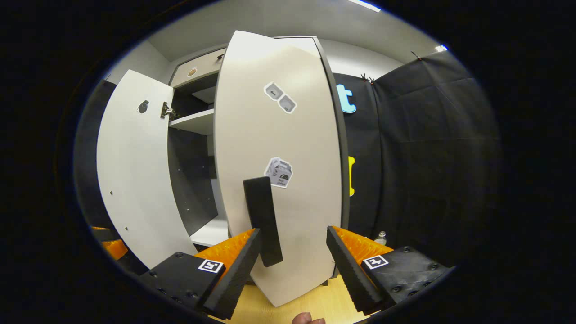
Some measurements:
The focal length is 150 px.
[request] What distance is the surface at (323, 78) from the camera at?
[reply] 296 millimetres
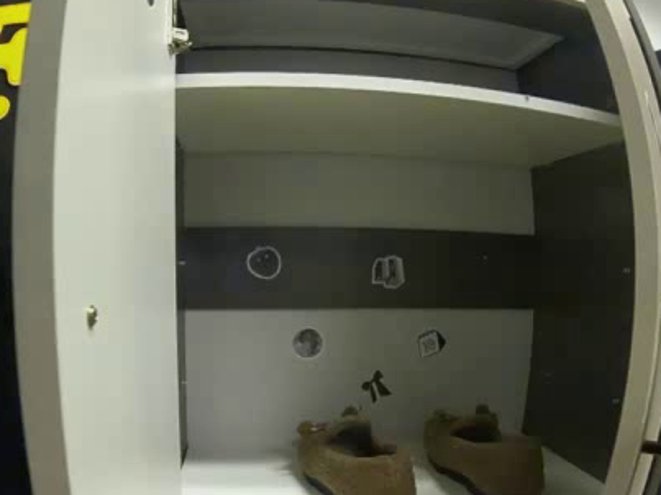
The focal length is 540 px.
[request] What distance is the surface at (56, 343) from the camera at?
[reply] 139 millimetres
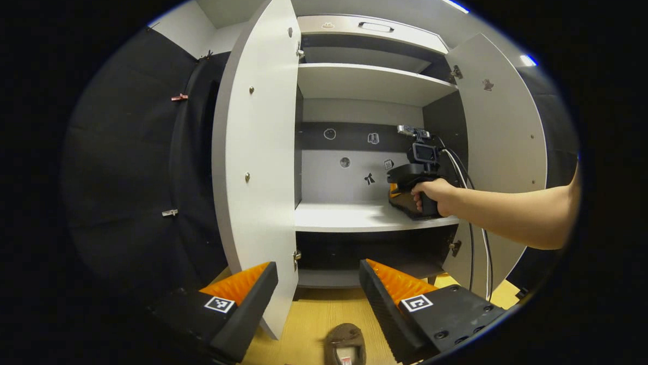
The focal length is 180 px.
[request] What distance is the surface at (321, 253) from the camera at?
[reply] 556 millimetres
